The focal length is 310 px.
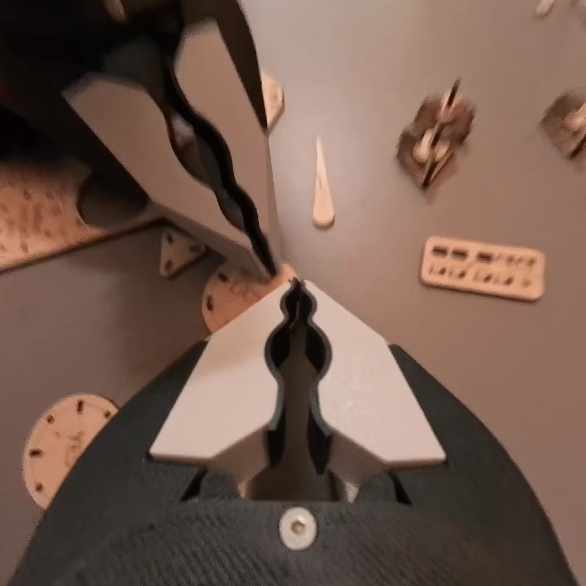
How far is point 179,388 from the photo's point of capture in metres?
0.079

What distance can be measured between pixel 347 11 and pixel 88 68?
0.666 ft

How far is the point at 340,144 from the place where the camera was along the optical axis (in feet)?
0.639

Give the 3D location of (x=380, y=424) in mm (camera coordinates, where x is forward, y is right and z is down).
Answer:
(68, 20, 30)

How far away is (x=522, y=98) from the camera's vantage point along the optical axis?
0.187m

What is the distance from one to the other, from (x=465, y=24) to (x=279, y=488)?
0.298 meters

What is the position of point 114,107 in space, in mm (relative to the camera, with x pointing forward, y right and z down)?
(118, -64, -65)

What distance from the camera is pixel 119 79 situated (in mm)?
130

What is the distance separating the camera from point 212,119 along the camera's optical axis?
13.2cm

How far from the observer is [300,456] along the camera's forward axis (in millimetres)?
135

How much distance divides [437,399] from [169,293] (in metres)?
0.145

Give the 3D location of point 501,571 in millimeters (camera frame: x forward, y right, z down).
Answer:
(42, 30, 40)

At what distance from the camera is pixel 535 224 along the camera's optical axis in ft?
0.519

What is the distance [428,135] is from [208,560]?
0.644 ft

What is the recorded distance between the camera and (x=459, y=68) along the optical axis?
20.2cm

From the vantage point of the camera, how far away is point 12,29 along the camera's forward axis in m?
0.103

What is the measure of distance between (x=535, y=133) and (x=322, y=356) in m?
0.182
